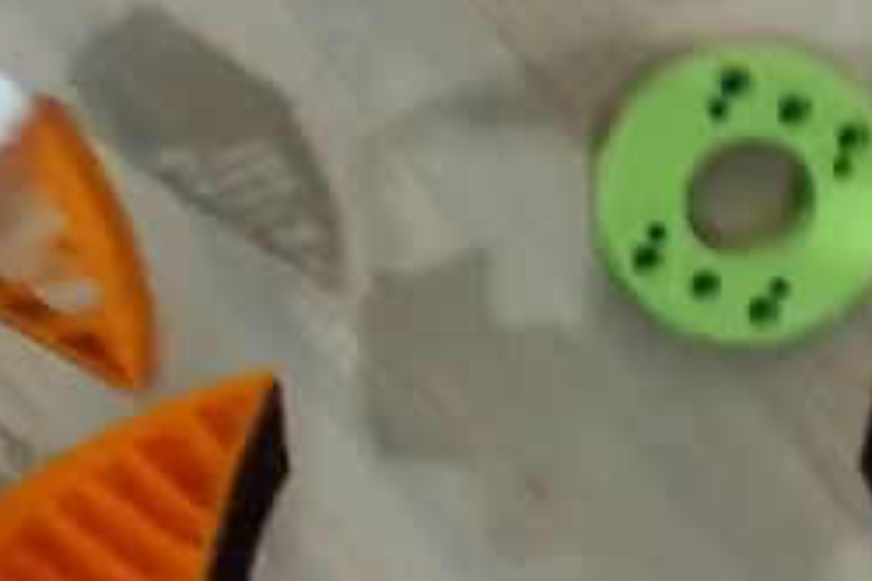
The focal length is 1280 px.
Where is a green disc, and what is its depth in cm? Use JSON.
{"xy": [761, 96], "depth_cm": 36.6}
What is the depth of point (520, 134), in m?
0.390
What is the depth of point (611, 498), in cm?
41.3
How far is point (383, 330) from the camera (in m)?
0.404
